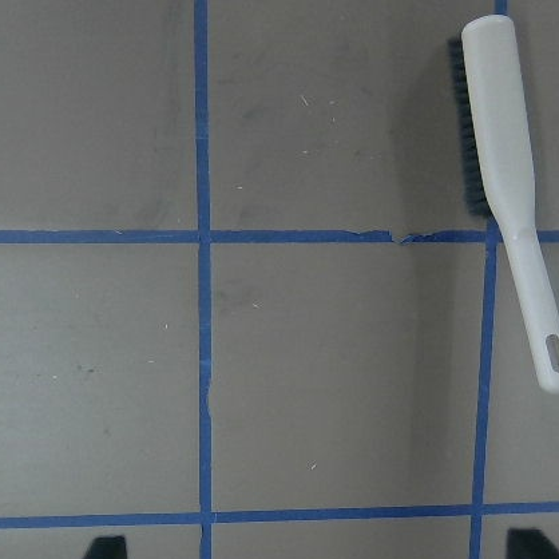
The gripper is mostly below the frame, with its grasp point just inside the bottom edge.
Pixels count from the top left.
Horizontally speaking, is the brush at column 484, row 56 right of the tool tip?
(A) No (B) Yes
B
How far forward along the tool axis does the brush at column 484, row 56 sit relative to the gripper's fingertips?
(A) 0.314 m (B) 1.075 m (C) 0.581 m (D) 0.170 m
A
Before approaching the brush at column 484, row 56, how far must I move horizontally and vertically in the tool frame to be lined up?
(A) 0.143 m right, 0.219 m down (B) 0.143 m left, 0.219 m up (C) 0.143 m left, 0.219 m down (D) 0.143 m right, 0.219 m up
D
